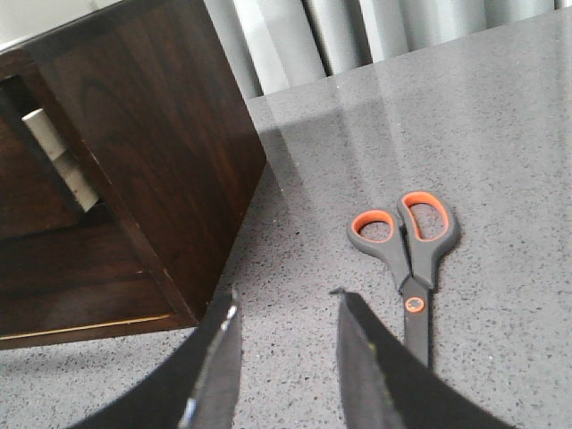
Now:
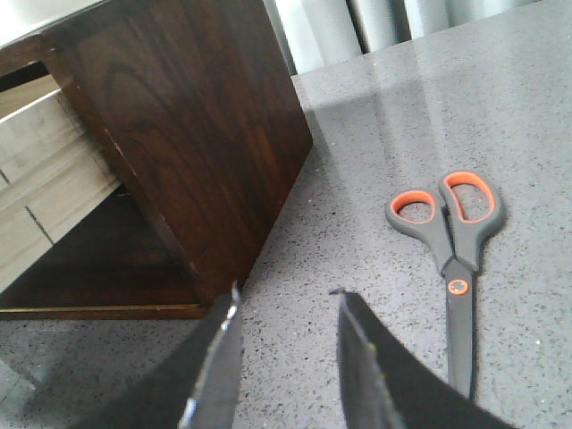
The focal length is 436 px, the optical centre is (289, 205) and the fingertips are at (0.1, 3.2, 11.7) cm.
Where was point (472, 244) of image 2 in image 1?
[428, 262]
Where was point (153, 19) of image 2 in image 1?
[120, 39]
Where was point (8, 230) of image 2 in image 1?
out of view
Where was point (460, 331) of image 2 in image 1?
[417, 348]
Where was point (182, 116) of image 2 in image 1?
[150, 130]
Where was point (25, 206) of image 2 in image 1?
out of view
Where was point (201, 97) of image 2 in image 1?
[166, 114]
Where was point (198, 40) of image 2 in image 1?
[161, 61]
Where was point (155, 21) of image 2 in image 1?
[122, 41]
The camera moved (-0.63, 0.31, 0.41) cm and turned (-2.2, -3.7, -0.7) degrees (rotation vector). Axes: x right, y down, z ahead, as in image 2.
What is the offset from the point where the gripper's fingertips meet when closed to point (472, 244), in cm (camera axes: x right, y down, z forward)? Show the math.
Same point in image 1: (428, 262)
Lens distortion: small, but the point shifts too little to triangulate reliably
Depth: about 27.3 cm
Right of the camera = (x - centre x) * depth / focal length = (472 - 289) * 27.3 / 436 = 11.5 cm
Down from the camera = (y - centre y) * depth / focal length = (244 - 205) * 27.3 / 436 = 2.4 cm
Offset = (right, down, depth) - fingertips = (11.5, 2.4, 27.3) - (0.1, 3.2, 11.7) = (11.4, -0.8, 15.6) cm
Would closing now pinch that exact spot? no
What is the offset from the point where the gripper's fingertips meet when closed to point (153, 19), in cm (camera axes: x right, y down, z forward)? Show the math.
Same point in image 1: (120, 39)
Lens distortion: small
With the camera's turn undone = (120, 39) rotated by (2.2, 3.7, 0.7) degrees = (151, 22)
Parallax in y = 22 - 19 = 3 px, too small to triangulate
Depth: about 27.9 cm
Right of the camera = (x - centre x) * depth / focal length = (153 - 289) * 27.9 / 436 = -8.7 cm
Down from the camera = (y - centre y) * depth / focal length = (19 - 205) * 27.9 / 436 = -11.9 cm
Offset = (right, down, depth) - fingertips = (-8.7, -11.9, 27.9) - (0.1, 3.2, 11.7) = (-8.8, -15.1, 16.2) cm
Would closing now pinch that exact spot? no
